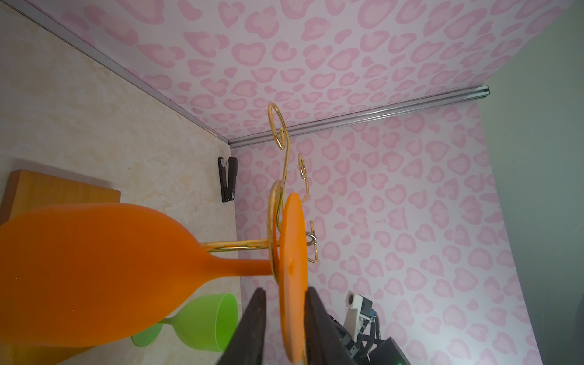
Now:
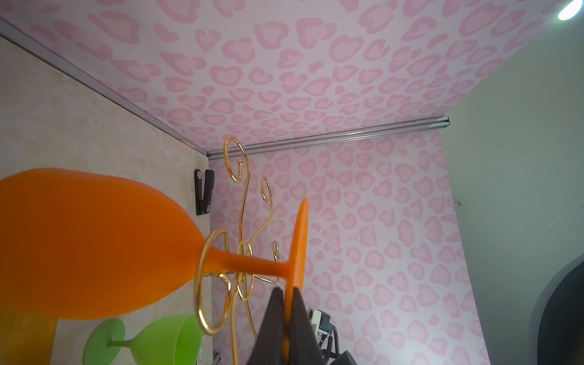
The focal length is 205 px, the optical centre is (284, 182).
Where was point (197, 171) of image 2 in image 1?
[221, 158]
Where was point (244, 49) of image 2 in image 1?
[267, 21]
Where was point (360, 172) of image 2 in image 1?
[388, 152]
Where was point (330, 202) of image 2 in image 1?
[355, 185]
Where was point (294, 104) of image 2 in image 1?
[317, 82]
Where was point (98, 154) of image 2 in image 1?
[131, 140]
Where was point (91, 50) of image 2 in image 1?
[118, 36]
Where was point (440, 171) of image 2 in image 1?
[478, 146]
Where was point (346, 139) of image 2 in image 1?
[371, 118]
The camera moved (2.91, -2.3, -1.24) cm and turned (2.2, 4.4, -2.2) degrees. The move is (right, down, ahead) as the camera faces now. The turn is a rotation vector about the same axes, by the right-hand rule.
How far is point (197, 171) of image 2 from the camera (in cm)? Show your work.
Same point in image 1: (221, 158)
Lens distortion: small
Without the rotation = (221, 158) rotated by (-2.2, -4.4, 2.2) degrees = (204, 163)
Parallax in y = 163 − 171 = -8 px, too small to triangulate
Depth by eye ≈ 72.9 cm
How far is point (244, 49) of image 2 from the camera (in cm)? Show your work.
Same point in image 1: (267, 21)
Lens distortion: small, but non-square pixels can throw off triangulation
Depth by eye ≈ 40.3 cm
